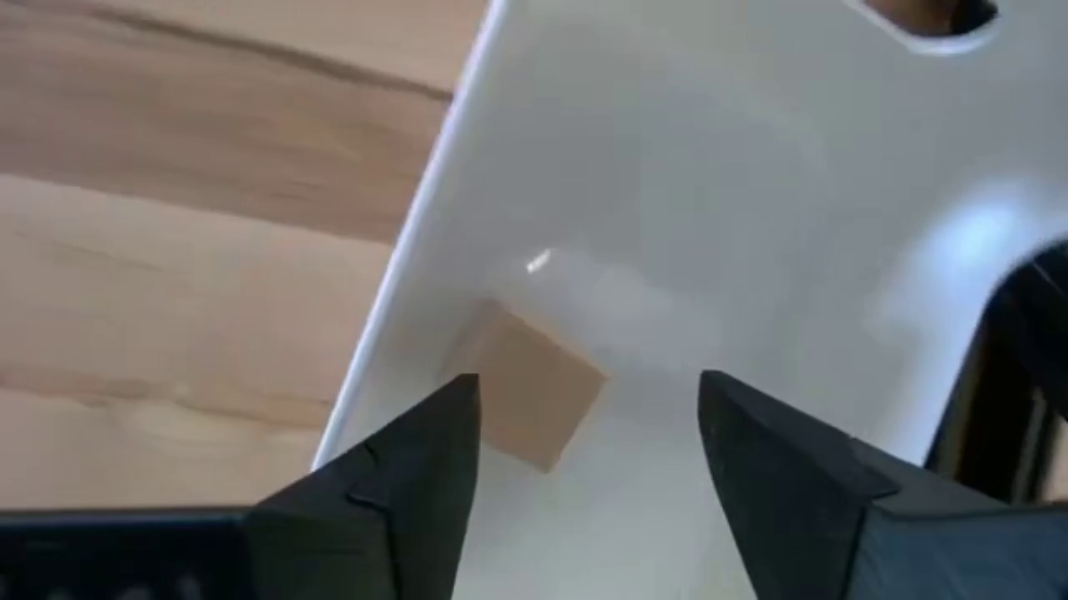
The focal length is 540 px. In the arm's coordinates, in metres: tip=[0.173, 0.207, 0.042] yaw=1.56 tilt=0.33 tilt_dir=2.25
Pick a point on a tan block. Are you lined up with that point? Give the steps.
Tan block: at (539, 382)
Where the gripper would land: (535, 338)
Offset right in the picture ≈ 0.001 m
Offset up in the picture ≈ -0.013 m
Picture right, in the arm's axes = (cos(yaw), sin(yaw)) = (cos(1.56), sin(1.56)) = (0.011, 1.000)
Picture up, in the arm's axes = (-sin(yaw), cos(yaw)) = (-1.000, 0.011)
Move = offset right × picture right + offset up × picture up = 0.001 × (0.011, 1.000) + (-0.013) × (-1.000, 0.011) = (0.013, 0.001) m
Target = tip + move = (0.173, 0.207) + (0.013, 0.001) = (0.186, 0.208) m
Length of the move = √(0.013² + 0.001²) = 0.013 m
Lined up (within 0.02 m)? 0.013 < 0.02, so yes
